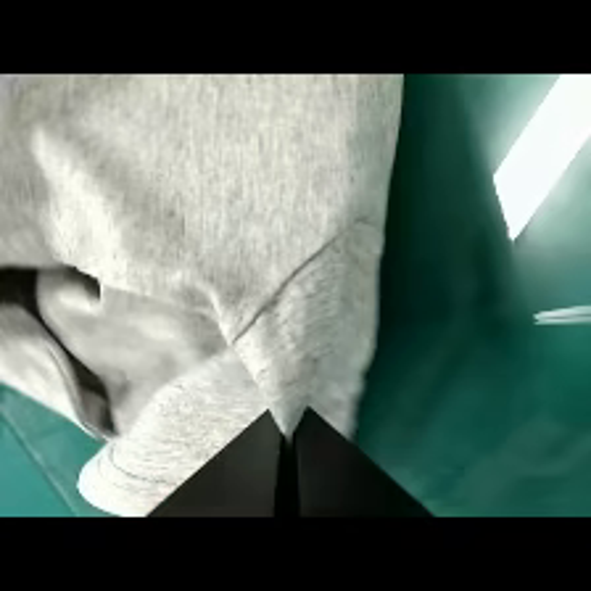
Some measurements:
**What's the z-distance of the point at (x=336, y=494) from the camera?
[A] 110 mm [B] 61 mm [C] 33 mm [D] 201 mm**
[A]

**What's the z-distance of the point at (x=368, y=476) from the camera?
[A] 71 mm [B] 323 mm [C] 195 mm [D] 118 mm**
[D]

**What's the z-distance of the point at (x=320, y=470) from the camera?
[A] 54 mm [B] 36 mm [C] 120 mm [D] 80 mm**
[C]

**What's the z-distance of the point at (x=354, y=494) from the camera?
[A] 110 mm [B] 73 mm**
[A]

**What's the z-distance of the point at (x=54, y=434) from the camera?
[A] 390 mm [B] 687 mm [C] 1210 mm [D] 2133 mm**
[A]

